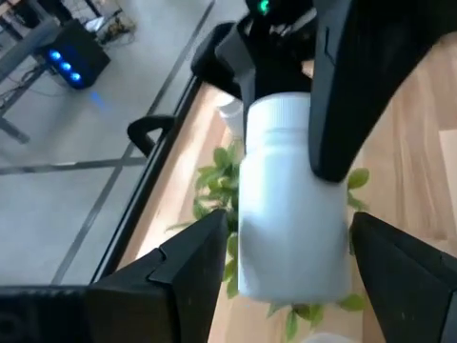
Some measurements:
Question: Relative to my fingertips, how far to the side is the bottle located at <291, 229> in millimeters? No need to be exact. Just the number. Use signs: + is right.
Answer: -2

